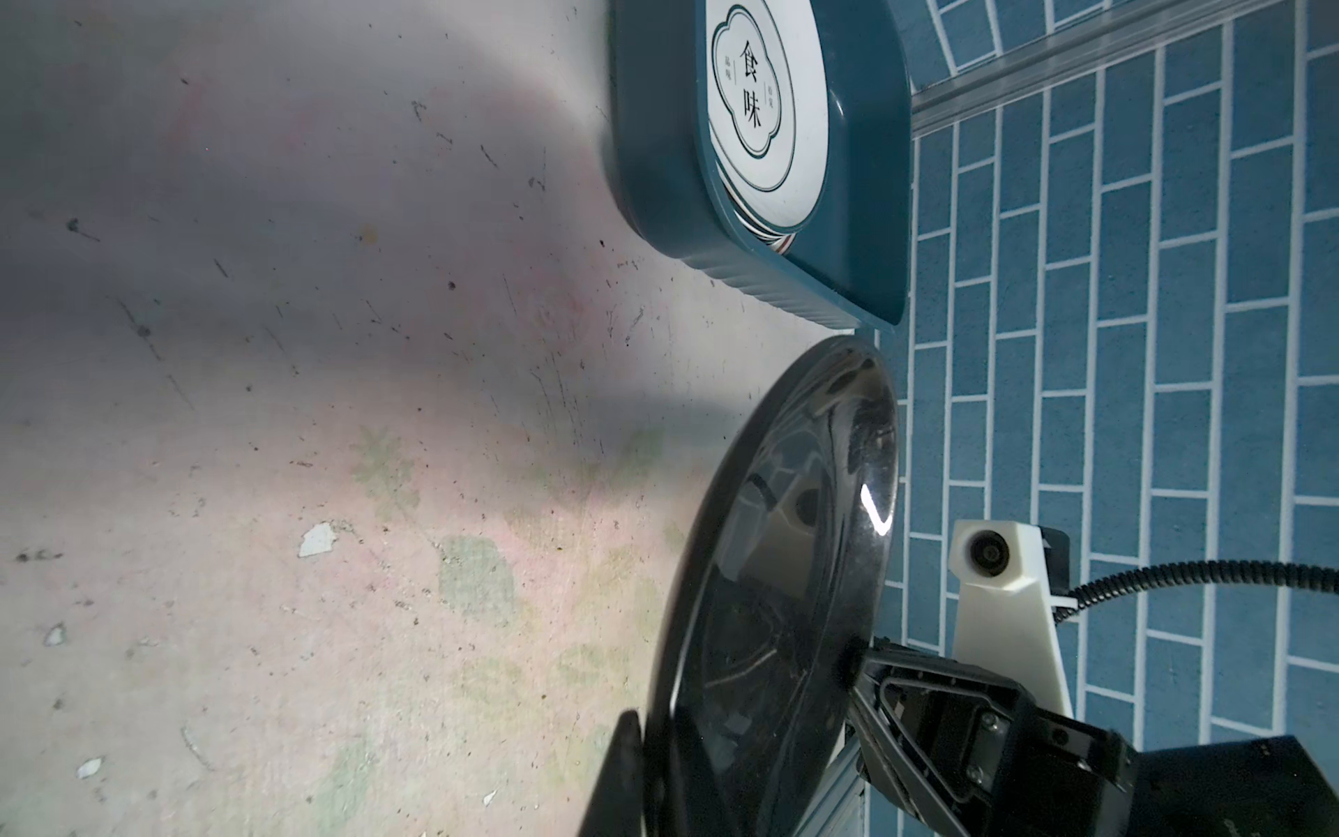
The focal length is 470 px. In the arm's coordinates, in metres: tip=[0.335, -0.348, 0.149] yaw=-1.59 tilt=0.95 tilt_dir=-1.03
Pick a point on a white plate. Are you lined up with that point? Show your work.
White plate: at (764, 54)
Where the gripper would land if lowered vertically: (379, 596)
Offset right in the image ≈ 0.217 m
Offset up in the image ≈ 0.295 m
Image right, in the arm's axes = (cos(yaw), sin(yaw)) = (cos(-1.59), sin(-1.59)) = (-0.019, -1.000)
Image up, in the arm's axes = (-sin(yaw), cos(yaw)) = (1.000, -0.019)
Move = offset right × image right + offset up × image up = 0.217 × (-0.019, -1.000) + 0.295 × (1.000, -0.019) = (0.291, -0.223) m
Goal = tip + move = (0.335, -0.348) + (0.291, -0.223) = (0.626, -0.571) m
Distance to move = √(0.291² + (-0.223)²) = 0.367 m
Lined up (within 0.02 m)? 0.367 ≥ 0.02, so no
